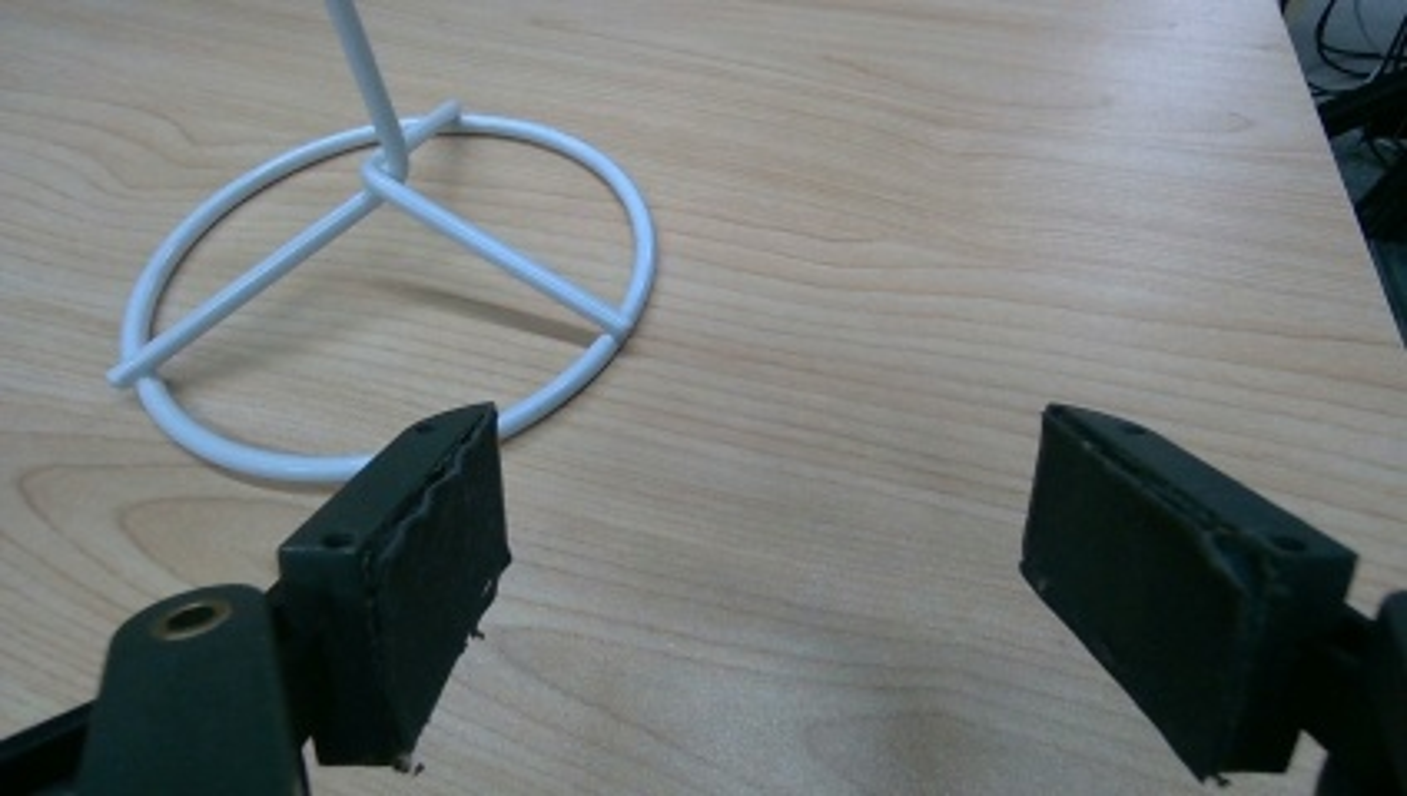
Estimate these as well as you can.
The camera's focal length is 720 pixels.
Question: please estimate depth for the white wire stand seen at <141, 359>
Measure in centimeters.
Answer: 16.5 cm

